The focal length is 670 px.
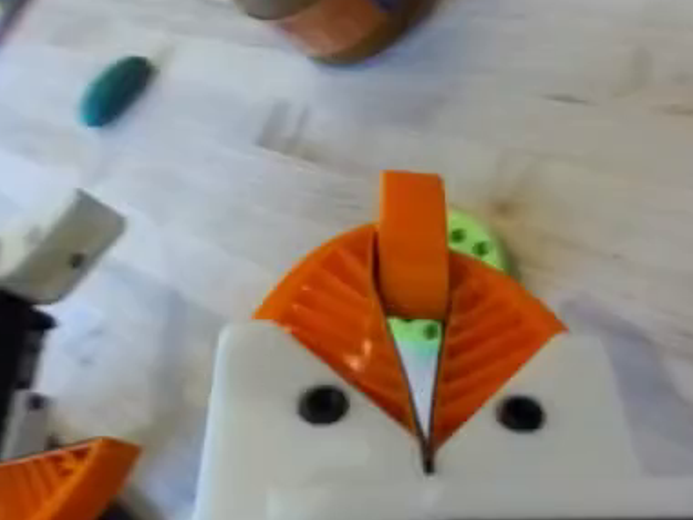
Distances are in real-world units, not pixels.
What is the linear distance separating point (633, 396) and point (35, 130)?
27.37 inches

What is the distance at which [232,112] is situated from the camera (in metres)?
0.596

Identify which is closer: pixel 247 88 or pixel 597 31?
pixel 597 31

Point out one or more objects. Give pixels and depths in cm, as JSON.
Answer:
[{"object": "dark green vegetable", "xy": [117, 90], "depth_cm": 68.5}]

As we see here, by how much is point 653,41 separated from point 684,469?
25.5 centimetres

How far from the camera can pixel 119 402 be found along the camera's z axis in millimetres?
539

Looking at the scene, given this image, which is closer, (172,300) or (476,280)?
(476,280)

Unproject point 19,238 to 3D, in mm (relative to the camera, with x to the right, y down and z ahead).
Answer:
(-166, -12, 361)

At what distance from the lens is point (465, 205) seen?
42.4 centimetres

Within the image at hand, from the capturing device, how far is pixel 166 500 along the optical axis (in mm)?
478

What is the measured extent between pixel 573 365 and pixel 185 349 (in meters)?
0.412

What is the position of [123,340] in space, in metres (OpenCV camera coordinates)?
(-0.178, 0.064, 0.563)

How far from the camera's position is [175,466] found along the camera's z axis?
483mm

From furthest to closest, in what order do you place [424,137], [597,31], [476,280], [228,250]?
[228,250] > [424,137] > [597,31] > [476,280]

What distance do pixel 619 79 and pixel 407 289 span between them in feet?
0.961

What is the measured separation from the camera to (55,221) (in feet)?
1.145

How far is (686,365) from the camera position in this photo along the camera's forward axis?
1.031 feet

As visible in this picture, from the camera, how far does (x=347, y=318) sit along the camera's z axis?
169 mm
